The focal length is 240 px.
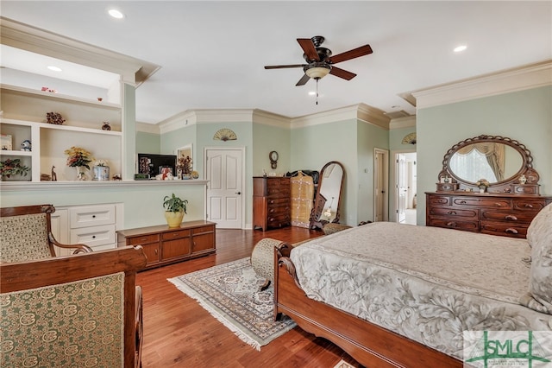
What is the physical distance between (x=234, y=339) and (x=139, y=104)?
5.55 metres

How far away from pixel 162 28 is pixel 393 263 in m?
3.19

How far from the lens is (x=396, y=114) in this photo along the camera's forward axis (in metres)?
6.21

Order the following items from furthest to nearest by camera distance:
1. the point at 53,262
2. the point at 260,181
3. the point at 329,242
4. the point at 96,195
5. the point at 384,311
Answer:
the point at 260,181 > the point at 96,195 > the point at 329,242 > the point at 384,311 > the point at 53,262

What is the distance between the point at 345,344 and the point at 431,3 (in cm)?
302

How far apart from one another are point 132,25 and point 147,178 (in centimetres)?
201

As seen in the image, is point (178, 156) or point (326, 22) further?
point (178, 156)

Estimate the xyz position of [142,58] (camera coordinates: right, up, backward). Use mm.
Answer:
(-1851, 1743, -3357)

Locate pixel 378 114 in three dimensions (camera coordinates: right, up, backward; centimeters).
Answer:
(262, 178, -619)

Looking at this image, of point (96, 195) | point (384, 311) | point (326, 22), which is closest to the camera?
point (384, 311)

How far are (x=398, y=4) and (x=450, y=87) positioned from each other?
2.63 m

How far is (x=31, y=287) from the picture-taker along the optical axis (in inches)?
30.5

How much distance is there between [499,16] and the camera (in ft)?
8.08

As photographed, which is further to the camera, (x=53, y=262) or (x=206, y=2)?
(x=206, y=2)

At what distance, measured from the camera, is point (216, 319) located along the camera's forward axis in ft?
7.34

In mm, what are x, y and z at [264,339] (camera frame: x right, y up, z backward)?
(-93, -1247, -1936)

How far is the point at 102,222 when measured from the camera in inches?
126

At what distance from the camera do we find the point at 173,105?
566cm

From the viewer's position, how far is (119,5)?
7.58 feet

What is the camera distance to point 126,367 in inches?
37.6

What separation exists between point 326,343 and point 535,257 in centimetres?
146

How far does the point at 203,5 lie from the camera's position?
91.0 inches

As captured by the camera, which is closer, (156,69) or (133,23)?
(133,23)
